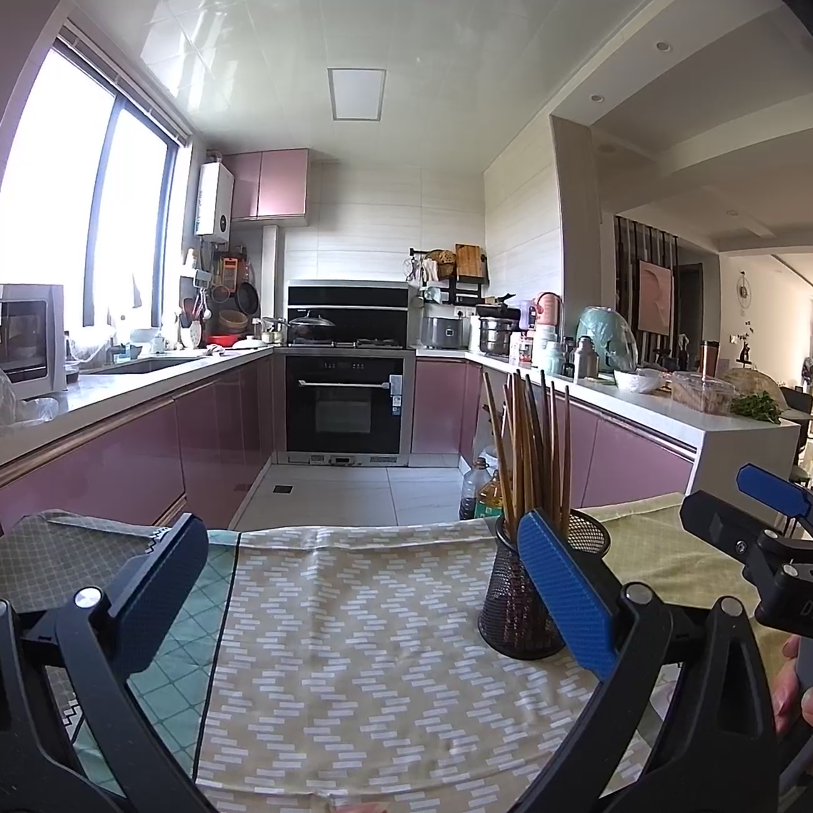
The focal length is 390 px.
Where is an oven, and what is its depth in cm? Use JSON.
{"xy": [344, 402], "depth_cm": 243.8}
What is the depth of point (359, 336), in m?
2.70
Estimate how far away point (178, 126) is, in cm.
165.5
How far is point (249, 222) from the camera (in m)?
2.52
